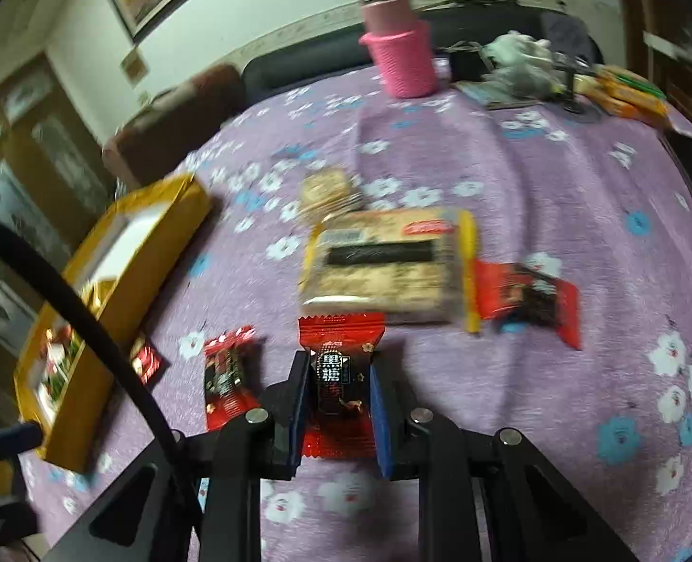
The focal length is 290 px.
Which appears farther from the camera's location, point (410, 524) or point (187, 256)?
point (187, 256)

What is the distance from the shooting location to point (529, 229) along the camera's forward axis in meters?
0.153

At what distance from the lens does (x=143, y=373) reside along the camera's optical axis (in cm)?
17.3

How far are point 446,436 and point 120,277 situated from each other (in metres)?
0.247

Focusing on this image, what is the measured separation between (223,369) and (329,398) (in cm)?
7.5

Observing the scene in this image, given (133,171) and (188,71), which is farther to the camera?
(188,71)

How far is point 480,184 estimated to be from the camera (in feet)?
0.617

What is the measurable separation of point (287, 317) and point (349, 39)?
4.689 ft

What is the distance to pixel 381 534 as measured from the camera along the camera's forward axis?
8.6cm

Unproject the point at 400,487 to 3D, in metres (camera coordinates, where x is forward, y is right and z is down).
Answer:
(0.098, 0.023, 0.085)

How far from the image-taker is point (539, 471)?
5.0 centimetres

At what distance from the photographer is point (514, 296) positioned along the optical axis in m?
0.123

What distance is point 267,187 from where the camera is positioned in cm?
28.2

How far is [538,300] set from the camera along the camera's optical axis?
0.391 ft

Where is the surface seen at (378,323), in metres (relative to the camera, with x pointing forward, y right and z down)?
(0.126, 0.014, 0.018)

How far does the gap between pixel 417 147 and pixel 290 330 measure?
0.635ft

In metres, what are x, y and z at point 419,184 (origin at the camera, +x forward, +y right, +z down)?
(0.211, 0.056, -0.074)

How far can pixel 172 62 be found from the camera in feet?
4.619

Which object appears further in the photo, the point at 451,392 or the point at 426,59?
the point at 426,59

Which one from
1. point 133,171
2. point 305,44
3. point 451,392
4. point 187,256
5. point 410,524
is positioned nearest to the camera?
point 410,524

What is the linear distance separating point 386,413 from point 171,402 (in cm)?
15.6

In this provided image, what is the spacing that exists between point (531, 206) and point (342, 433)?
174mm

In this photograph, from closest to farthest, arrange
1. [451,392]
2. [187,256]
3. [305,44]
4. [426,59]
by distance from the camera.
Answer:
[451,392]
[187,256]
[426,59]
[305,44]
